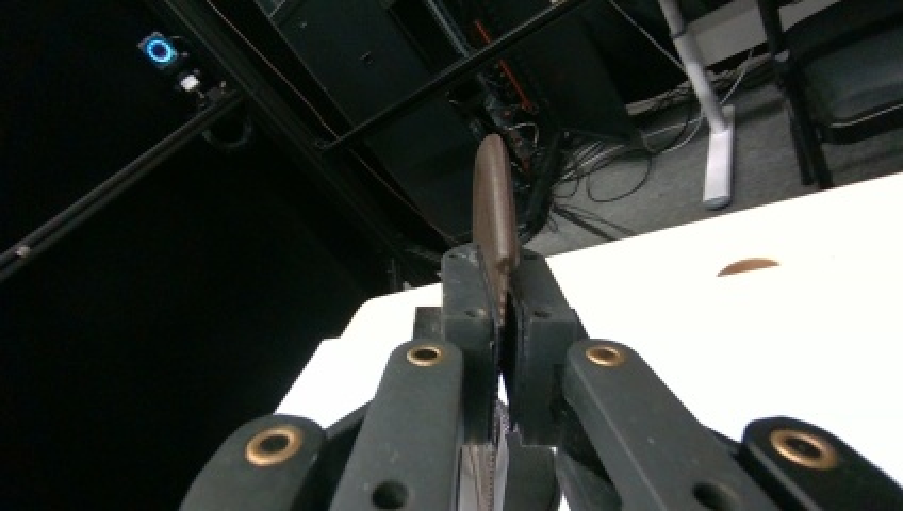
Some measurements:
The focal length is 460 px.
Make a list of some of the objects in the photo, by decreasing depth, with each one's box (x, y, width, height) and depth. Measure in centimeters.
black computer tower: [473, 0, 164, 141]; 167.5 cm
black computer tower: [270, 0, 209, 236]; 145.5 cm
black chair: [758, 0, 145, 187]; 77.2 cm

